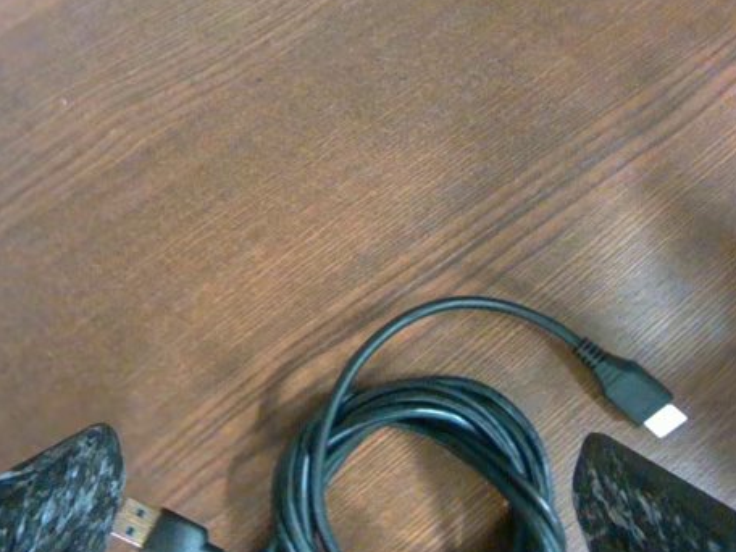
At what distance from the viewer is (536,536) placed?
20.9 cm

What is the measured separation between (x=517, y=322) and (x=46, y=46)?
291 mm

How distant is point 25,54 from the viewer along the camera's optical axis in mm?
280

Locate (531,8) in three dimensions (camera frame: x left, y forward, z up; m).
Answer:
(-0.094, 0.298, 0.153)

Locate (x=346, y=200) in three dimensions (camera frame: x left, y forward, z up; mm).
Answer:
(11, 264, 38)

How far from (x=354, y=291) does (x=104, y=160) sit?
14.6 centimetres

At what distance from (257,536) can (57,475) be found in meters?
0.172

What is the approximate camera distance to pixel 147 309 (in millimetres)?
247

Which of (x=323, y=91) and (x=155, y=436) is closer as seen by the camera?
(x=155, y=436)

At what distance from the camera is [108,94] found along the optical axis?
0.904ft

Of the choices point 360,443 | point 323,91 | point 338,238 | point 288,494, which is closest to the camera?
point 288,494

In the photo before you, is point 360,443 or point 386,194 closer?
point 360,443

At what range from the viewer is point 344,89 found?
28.1cm

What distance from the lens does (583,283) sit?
0.842ft

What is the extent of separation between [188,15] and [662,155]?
0.885 ft

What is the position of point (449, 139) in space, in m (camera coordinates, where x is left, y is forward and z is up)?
(-0.043, 0.275, 0.071)

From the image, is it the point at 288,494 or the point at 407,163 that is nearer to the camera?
the point at 288,494

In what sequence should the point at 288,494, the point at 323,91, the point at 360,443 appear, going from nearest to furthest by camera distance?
the point at 288,494, the point at 360,443, the point at 323,91

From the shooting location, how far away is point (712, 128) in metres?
0.281

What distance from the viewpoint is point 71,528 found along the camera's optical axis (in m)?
0.078

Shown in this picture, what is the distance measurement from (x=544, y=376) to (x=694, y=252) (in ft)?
0.334

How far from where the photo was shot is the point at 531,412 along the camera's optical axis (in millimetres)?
240

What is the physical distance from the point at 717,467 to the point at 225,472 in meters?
0.220
